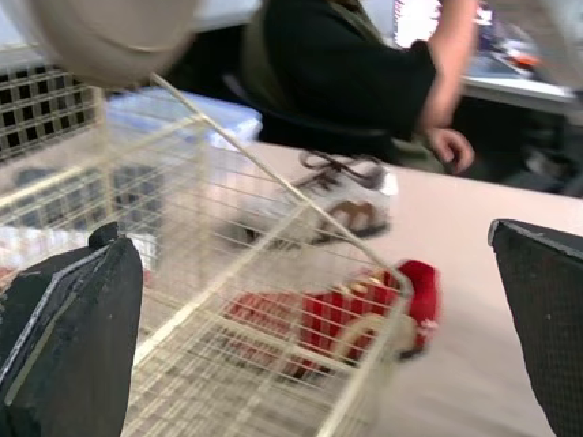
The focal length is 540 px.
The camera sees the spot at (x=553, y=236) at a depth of 8.7cm.
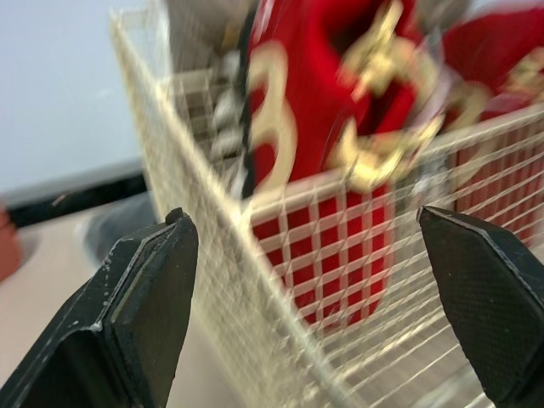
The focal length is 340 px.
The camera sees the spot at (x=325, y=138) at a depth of 11.3cm.
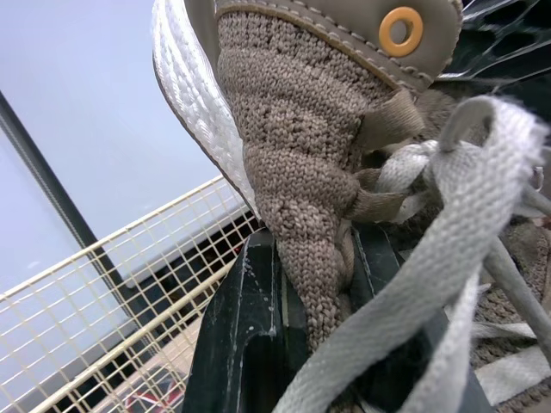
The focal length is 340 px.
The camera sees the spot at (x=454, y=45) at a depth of 7.7cm.
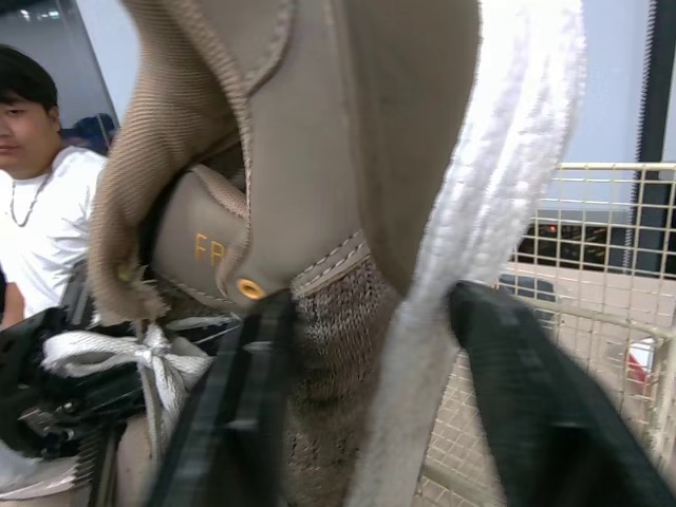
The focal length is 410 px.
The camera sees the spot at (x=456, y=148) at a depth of 9.7cm.
